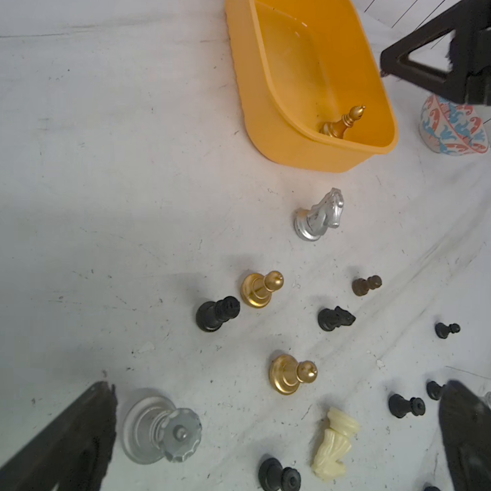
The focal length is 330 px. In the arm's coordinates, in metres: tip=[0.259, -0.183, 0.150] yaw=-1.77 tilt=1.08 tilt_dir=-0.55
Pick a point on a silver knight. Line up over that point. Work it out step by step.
Silver knight: pixel (319, 214)
Going straight down, the gripper lands at: (145, 400)
Gap right in the image ≈ 0.120 m
Gap up in the image ≈ 0.134 m
Image right, in the arm's axes = (cos(yaw), sin(yaw)) = (cos(-1.77), sin(-1.77)) = (-0.198, -0.980)
Image up, in the arm's axes = (-sin(yaw), cos(yaw)) = (0.980, -0.198)
Move = gap right × image right + gap up × image up = 0.120 × (-0.198, -0.980) + 0.134 × (0.980, -0.198) = (0.108, -0.144) m
New position = tip + move = (0.259, -0.183) + (0.108, -0.144) = (0.367, -0.327) m
Distance to move = √(0.108² + (-0.144)²) = 0.180 m
Lined up before moving (within 0.02 m)? 0.180 ≥ 0.02, so no
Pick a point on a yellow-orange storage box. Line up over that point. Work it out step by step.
Yellow-orange storage box: pixel (292, 150)
Going straight down, the gripper lands at: (145, 400)
Gap right in the image ≈ 0.089 m
Gap up in the image ≈ 0.183 m
Image right, in the arm's axes = (cos(yaw), sin(yaw)) = (cos(-1.77), sin(-1.77)) = (-0.198, -0.980)
Image up, in the arm's axes = (-sin(yaw), cos(yaw)) = (0.980, -0.198)
Move = gap right × image right + gap up × image up = 0.089 × (-0.198, -0.980) + 0.183 × (0.980, -0.198) = (0.162, -0.123) m
New position = tip + move = (0.259, -0.183) + (0.162, -0.123) = (0.421, -0.306) m
Distance to move = √(0.162² + (-0.123)²) = 0.203 m
Lined up before moving (within 0.02 m)? 0.203 ≥ 0.02, so no
